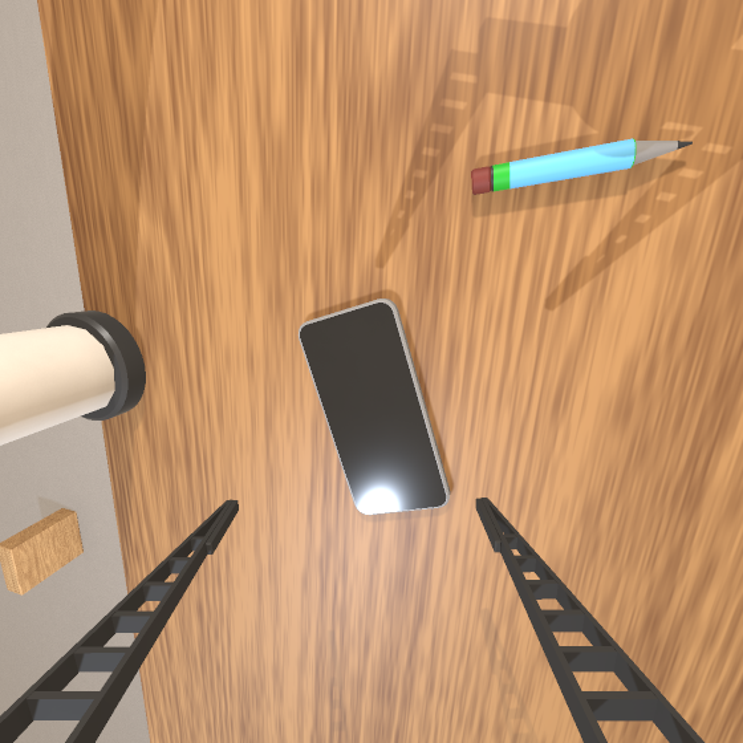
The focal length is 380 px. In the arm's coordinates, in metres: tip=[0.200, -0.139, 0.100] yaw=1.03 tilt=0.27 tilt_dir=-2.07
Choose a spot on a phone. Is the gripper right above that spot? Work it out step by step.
Phone: pixel (376, 409)
Going straight down, the gripper lands at: (402, 420)
Error right in the image ≈ -0.018 m
Error up in the image ≈ 0.007 m
Image right, in the arm's axes = (cos(yaw), sin(yaw)) = (cos(1.03), sin(1.03)) = (0.515, 0.857)
Image up, in the arm's axes = (-sin(yaw), cos(yaw)) = (-0.857, 0.515)
Move = error right × image right + error up × image up = -0.018 × (0.515, 0.857) + 0.007 × (-0.857, 0.515) = (-0.015, -0.012) m
Target = tip + move = (0.200, -0.139) + (-0.015, -0.012) = (0.185, -0.151) m
Distance to move = √((-0.015)² + (-0.012)²) = 0.019 m
Lined up (within 0.02 m)? 0.019 < 0.02, so yes
